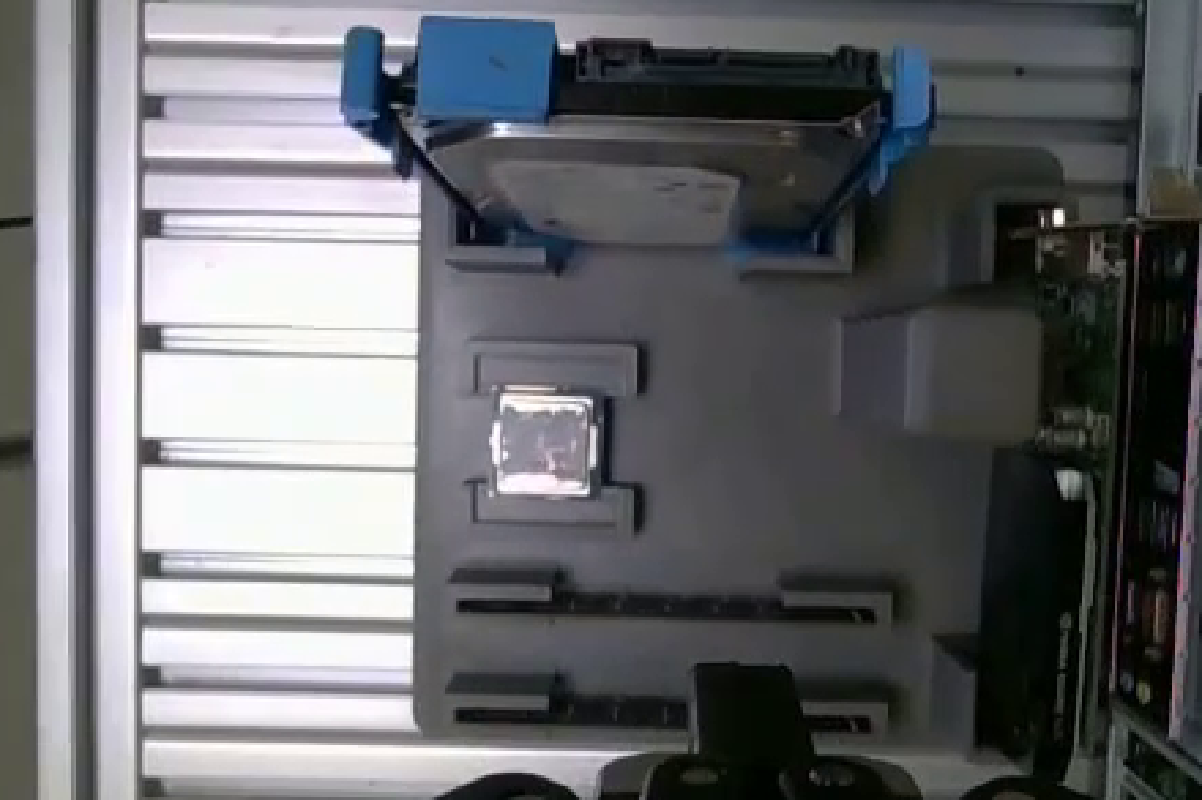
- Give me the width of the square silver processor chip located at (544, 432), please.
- Around 3.5 cm.
